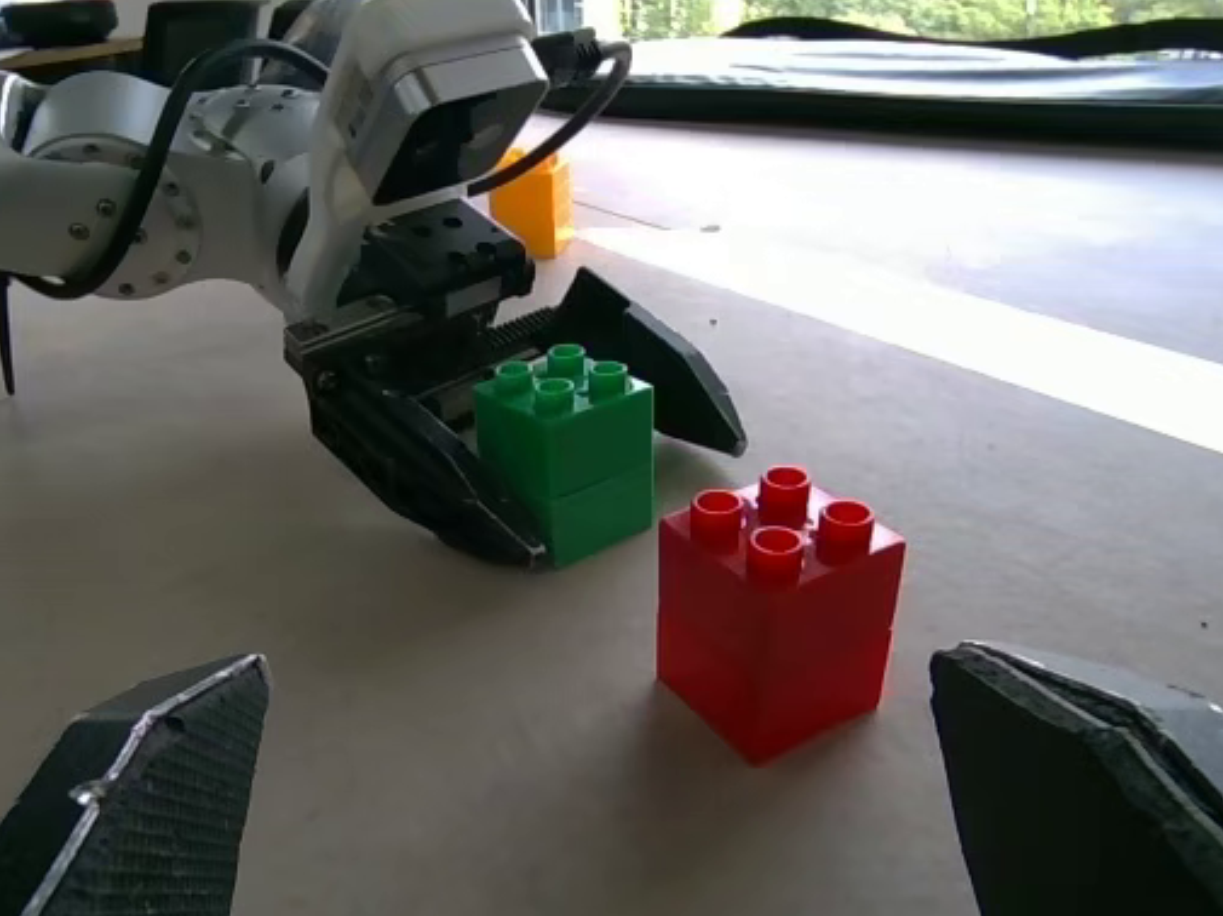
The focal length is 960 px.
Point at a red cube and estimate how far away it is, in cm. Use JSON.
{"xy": [778, 611], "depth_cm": 15.7}
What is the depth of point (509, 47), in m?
0.22
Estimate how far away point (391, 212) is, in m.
0.26
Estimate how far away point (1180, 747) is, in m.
0.07
